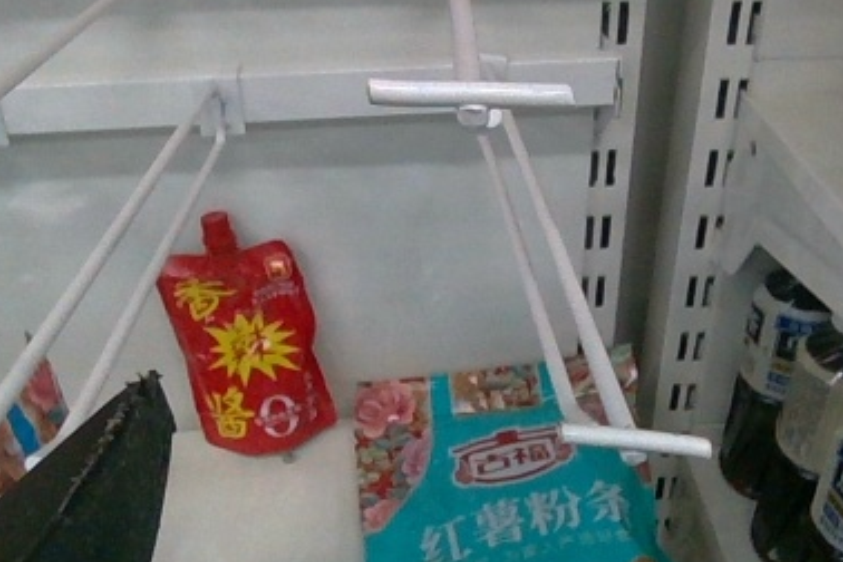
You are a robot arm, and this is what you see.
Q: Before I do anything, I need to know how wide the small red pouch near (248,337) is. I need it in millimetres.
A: 90 millimetres
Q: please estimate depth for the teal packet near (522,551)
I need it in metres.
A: 0.489 metres
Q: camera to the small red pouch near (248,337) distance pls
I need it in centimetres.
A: 59.1 centimetres
